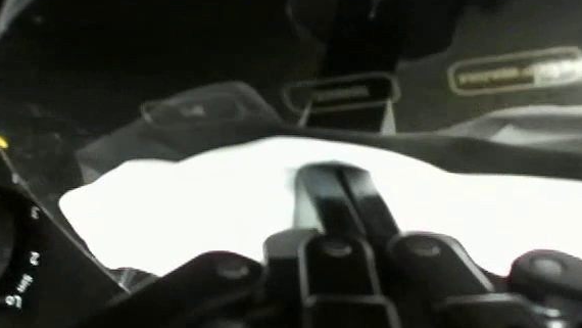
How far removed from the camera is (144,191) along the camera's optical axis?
7.26 inches

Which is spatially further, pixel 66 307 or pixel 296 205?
pixel 66 307

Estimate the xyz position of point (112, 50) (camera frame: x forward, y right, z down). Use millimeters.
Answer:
(148, -36, -23)

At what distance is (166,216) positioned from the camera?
7.41 inches

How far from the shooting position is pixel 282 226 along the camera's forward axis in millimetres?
182

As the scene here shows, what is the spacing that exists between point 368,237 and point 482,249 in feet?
0.183

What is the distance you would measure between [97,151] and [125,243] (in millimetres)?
31

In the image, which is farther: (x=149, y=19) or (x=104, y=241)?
(x=104, y=241)

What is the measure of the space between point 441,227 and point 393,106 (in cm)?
3.9

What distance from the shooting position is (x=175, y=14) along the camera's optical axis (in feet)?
0.457

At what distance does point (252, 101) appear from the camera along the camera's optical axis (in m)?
0.159

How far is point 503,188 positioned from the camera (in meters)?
0.177

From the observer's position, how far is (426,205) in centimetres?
17.7

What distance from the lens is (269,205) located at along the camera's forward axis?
17.9cm

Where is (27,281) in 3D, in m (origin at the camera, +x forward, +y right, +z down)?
(0.286, -0.104, 0.046)

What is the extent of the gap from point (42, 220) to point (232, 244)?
0.136 metres

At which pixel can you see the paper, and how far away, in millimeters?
(182, 209), 186 millimeters
